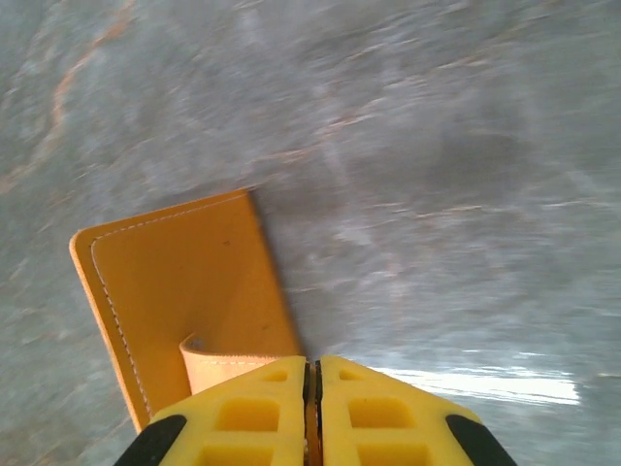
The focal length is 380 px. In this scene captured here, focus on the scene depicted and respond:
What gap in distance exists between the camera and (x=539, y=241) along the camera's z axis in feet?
0.43

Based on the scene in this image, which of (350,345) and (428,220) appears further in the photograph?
(350,345)

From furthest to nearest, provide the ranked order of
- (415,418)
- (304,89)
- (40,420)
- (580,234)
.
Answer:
1. (40,420)
2. (304,89)
3. (580,234)
4. (415,418)

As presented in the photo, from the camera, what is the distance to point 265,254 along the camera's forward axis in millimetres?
168

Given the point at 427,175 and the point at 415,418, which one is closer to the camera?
the point at 415,418

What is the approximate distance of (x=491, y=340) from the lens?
143 millimetres

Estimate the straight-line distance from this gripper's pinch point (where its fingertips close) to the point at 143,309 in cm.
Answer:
5.4

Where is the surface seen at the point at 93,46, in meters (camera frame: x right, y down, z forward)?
(-0.110, -0.091, 0.187)

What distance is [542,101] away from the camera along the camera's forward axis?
122mm

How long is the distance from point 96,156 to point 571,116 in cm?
21.5

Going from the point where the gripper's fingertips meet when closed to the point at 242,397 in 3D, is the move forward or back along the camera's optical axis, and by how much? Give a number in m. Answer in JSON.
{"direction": "back", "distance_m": 0.024}

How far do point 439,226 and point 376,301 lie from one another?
40 millimetres

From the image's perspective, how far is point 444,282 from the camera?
0.477 feet

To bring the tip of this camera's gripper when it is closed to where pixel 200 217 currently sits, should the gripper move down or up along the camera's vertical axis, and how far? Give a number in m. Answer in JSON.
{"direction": "up", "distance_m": 0.039}

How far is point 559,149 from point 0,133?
0.29m

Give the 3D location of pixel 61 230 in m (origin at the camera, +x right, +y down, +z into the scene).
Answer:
(-0.151, 0.000, 0.225)

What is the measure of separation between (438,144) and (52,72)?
203 millimetres

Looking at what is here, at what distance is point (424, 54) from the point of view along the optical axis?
132mm

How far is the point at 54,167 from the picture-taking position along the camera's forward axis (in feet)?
0.71

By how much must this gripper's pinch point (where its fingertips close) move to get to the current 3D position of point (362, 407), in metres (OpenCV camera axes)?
(0.009, -0.002, -0.023)

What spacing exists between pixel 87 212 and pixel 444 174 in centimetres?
19.1

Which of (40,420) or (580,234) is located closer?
(580,234)

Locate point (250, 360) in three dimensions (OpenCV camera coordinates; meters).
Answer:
(-0.017, 0.036, 0.103)

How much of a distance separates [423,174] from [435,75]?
3.5 cm

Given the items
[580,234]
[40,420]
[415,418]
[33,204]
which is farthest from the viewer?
[40,420]

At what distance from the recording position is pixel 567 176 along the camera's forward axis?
0.404ft

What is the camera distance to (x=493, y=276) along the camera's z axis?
138 millimetres
